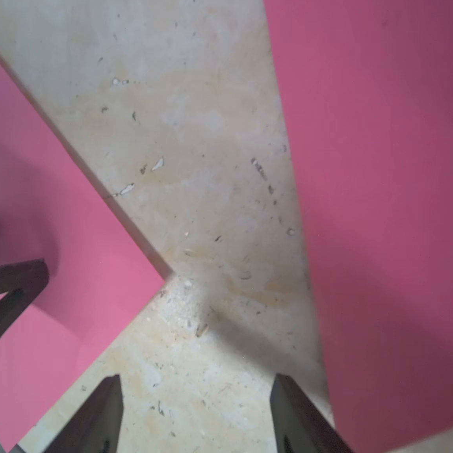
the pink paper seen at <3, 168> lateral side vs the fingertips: left
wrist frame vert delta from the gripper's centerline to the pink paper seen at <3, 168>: up by 46mm
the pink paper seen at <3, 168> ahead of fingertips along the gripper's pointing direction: 103mm
